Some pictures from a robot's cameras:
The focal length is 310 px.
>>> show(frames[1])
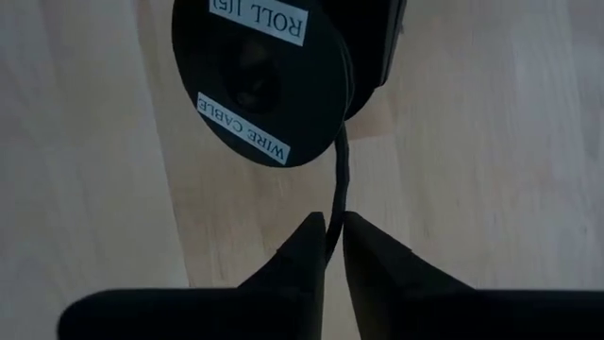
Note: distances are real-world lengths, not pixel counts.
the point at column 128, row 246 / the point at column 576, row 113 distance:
289mm
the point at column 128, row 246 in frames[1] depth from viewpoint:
163mm
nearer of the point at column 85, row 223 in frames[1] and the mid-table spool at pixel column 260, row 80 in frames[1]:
the mid-table spool at pixel column 260, row 80 in frames[1]
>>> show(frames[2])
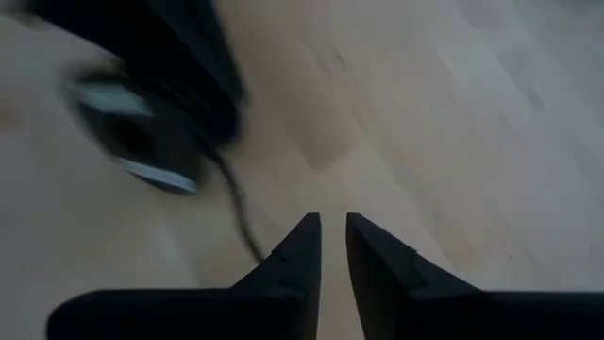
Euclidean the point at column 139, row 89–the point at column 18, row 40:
122mm
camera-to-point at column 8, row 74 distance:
176mm
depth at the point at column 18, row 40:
181mm
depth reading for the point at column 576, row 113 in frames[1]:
202mm
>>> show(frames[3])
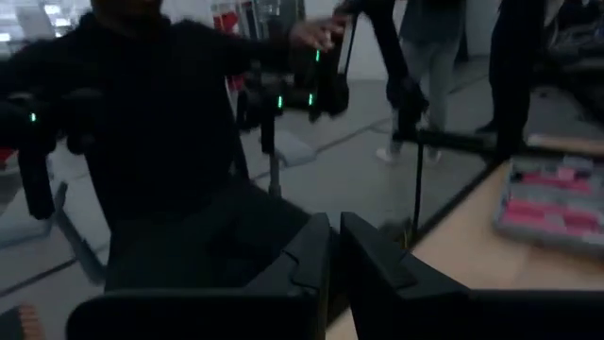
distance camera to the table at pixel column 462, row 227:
480mm
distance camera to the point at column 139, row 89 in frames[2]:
128mm
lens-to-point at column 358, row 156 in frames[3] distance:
2902mm
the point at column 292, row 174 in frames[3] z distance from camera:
2743mm
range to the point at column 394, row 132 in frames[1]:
183mm
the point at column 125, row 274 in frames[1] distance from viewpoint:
163mm
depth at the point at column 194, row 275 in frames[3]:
703mm
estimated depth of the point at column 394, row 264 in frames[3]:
67mm
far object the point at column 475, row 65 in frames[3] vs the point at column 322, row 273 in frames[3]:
the point at column 475, row 65 in frames[3]
